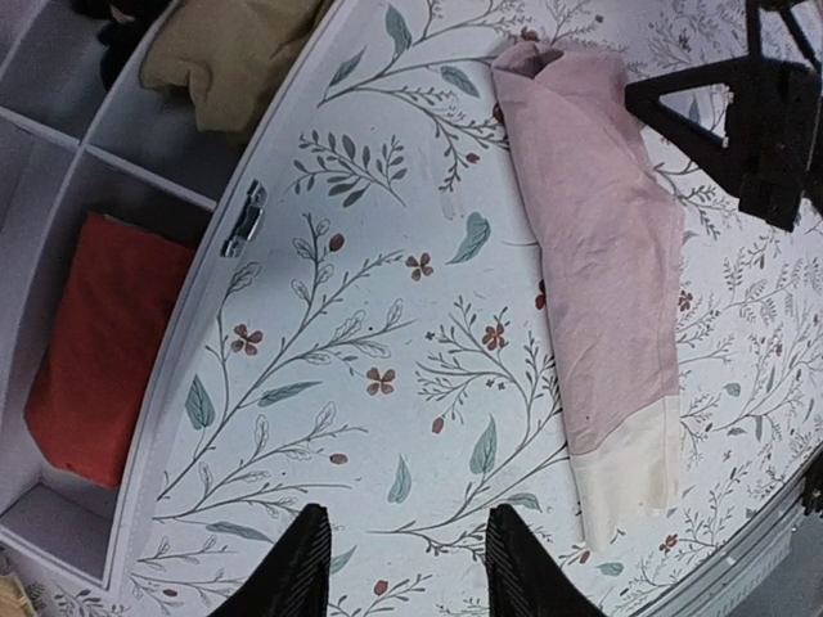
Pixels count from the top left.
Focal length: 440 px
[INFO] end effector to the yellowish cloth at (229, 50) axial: 83 millimeters.
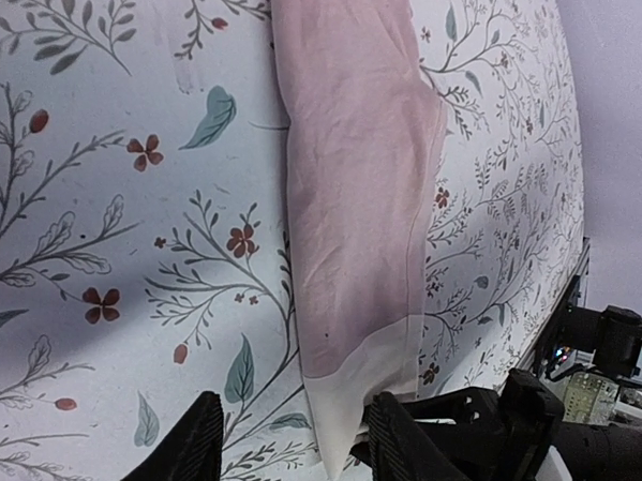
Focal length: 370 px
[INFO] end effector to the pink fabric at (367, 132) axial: 102 millimeters.
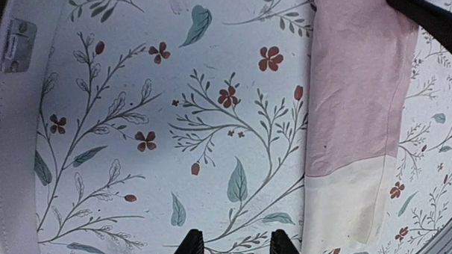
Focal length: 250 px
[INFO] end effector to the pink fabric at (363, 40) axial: 103 millimeters.
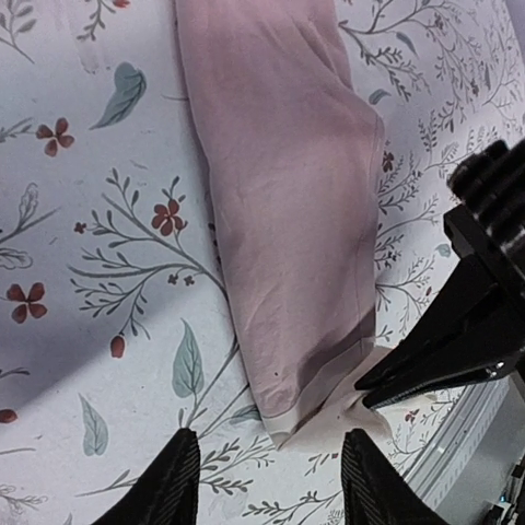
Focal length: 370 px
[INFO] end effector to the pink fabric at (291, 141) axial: 96 millimeters.
